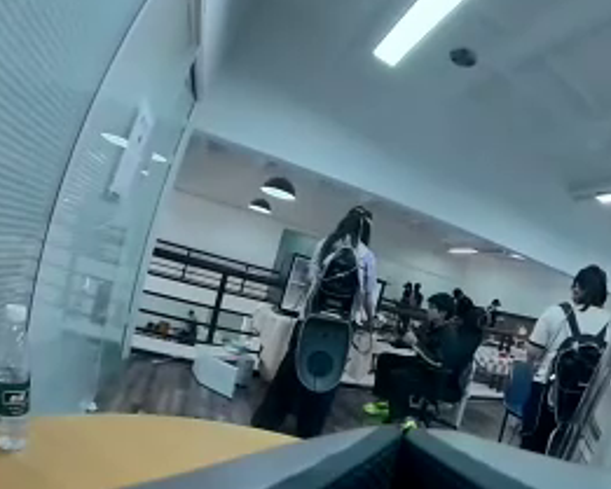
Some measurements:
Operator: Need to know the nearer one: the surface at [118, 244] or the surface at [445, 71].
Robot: the surface at [118, 244]
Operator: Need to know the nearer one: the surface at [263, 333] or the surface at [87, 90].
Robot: the surface at [87, 90]
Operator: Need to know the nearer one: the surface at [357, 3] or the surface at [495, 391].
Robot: the surface at [357, 3]
